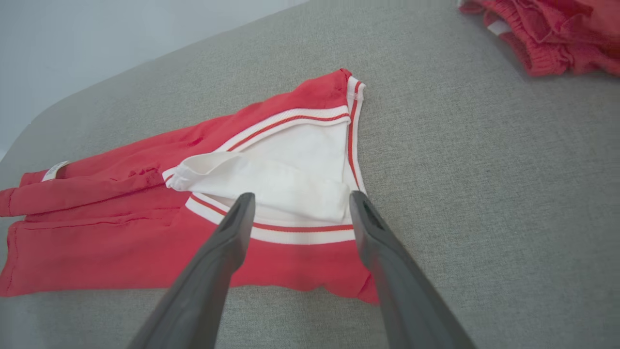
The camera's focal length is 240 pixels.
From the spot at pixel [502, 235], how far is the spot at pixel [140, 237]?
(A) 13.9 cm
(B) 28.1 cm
B

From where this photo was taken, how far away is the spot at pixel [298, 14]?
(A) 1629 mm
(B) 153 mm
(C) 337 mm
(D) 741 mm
C

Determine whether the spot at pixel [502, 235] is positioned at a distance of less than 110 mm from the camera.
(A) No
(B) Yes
A

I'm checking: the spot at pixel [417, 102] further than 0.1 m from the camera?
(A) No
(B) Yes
B

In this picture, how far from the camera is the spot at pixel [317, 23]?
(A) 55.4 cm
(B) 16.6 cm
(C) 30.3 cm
C

